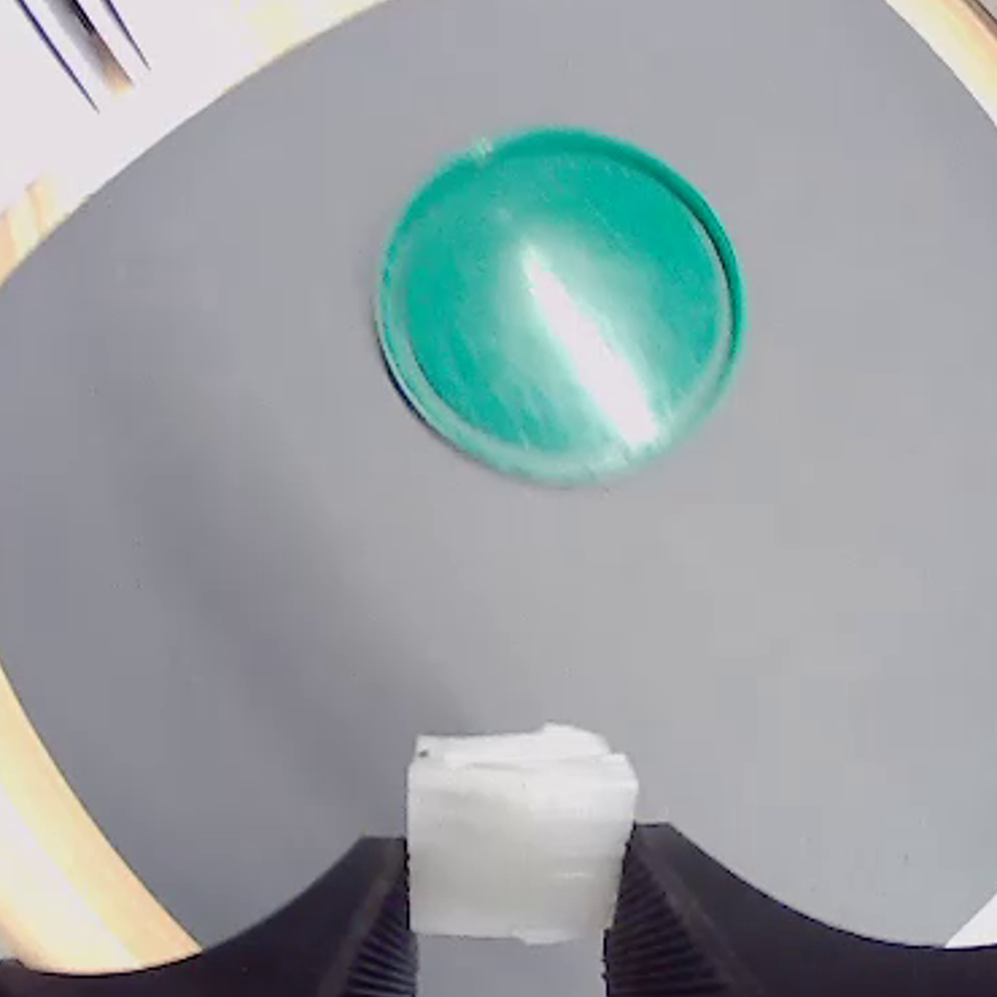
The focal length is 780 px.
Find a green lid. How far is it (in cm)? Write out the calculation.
Pixel: (561, 311)
Edge pixels: (399, 224), (722, 385)
Size in the image = √((722 - 399)² + (385 - 224)²) = 361 px
True size ≈ 8.6 cm
Distance from the camera = focal length × true size / size in the image = 780 × 8.6 / 361 = 18.6 cm
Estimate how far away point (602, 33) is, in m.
0.195
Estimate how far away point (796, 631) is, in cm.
16.9
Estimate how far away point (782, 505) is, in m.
0.174
